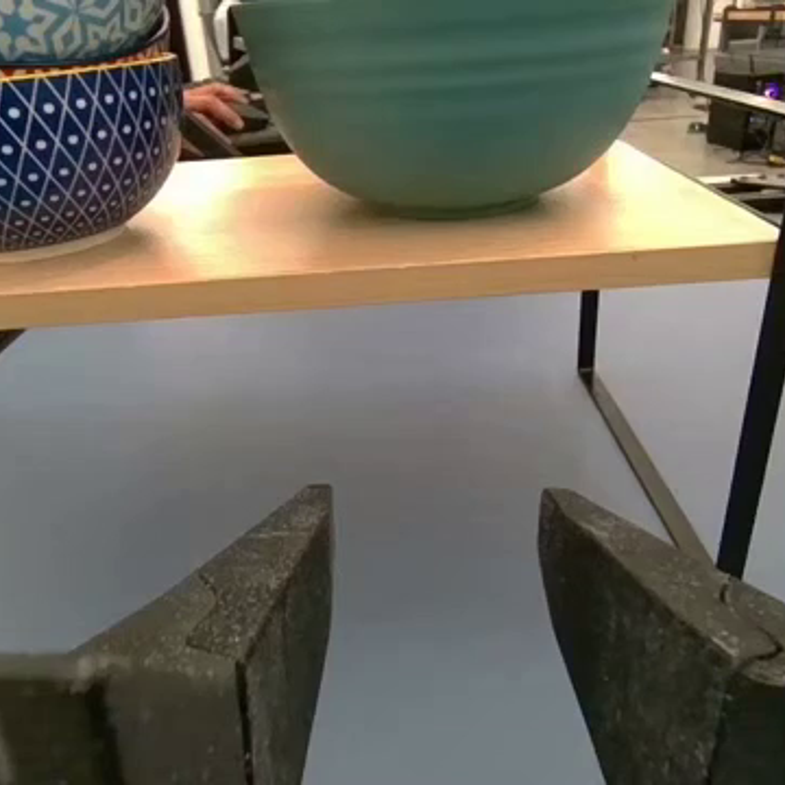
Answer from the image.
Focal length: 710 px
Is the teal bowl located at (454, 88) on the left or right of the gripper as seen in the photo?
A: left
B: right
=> B
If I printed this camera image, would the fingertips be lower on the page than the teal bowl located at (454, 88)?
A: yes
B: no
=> A
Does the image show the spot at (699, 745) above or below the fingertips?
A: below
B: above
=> A
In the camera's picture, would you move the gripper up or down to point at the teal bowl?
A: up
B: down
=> A
